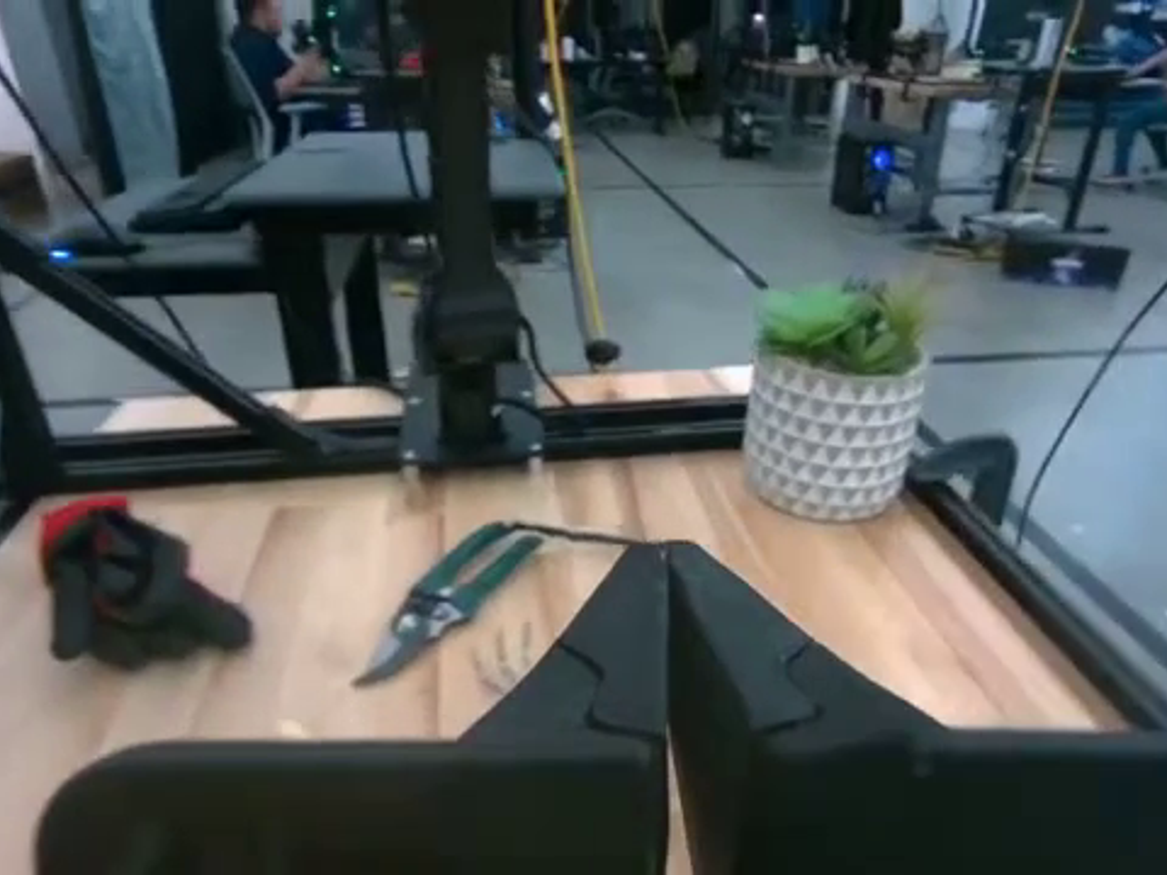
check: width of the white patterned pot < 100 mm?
nope
